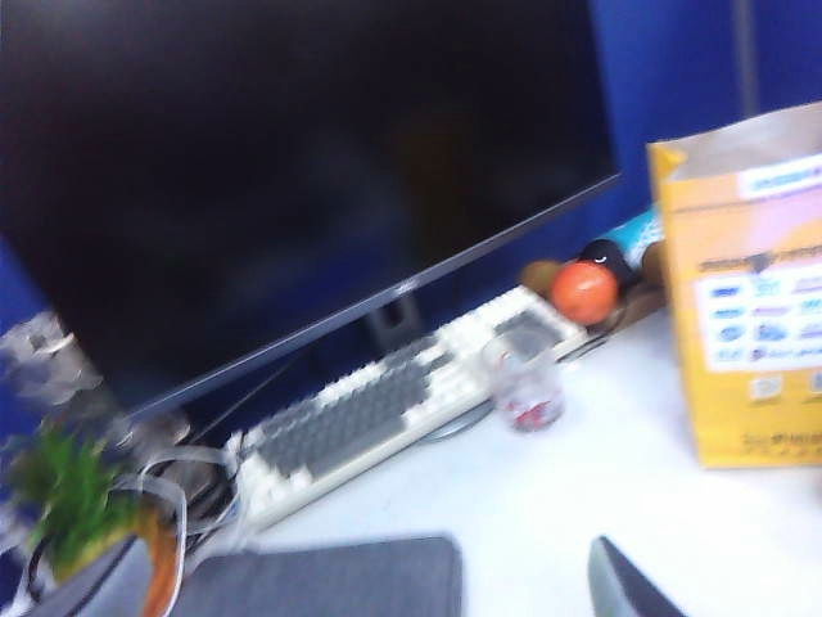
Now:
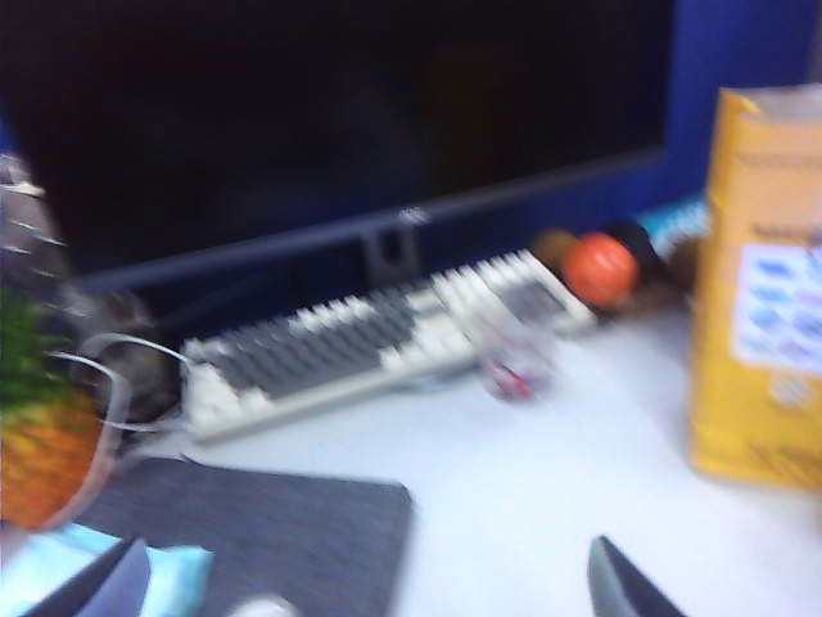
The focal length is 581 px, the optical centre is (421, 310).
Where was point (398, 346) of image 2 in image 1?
[417, 402]
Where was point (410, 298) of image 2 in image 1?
[419, 356]
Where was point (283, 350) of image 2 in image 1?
[314, 429]
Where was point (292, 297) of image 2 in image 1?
[313, 378]
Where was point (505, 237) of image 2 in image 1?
[494, 278]
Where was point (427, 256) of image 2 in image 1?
[426, 311]
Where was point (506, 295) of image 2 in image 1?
[506, 331]
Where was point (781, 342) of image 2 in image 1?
[749, 350]
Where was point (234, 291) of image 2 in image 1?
[258, 381]
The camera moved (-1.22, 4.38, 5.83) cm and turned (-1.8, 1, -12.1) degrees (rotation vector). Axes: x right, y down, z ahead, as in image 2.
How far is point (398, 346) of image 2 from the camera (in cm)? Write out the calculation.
Match in image 1: (417, 402)
Lens distortion: small
Without the rotation = (417, 402) rotated by (1.8, -1, 12.1) degrees = (390, 380)
Disparity in y = 380 - 346 = 34 px
Pixels from centre = 380 - 310 = 70 px
Depth = (focal length * move down - pixels from centre * move ahead) / disparity = (581 * 4.38 - 70 * 5.83) / 34 = (2544.78 - 408.1) / 34 = 2136.68 / 34 = 62.8 cm
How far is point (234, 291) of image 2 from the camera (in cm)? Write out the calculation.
Match in image 1: (258, 381)
Lens distortion: small
Without the rotation = (258, 381) rotated by (1.8, -1, 12.1) degrees = (238, 326)
Disparity in y = 326 - 291 = 35 px
Pixels from centre = 326 - 310 = 16 px
Depth = (focal length * move down - pixels from centre * move ahead) / disparity = (581 * 4.38 - 16 * 5.83) / 35 = (2544.78 - 93.28) / 35 = 2451.5 / 35 = 70.0 cm
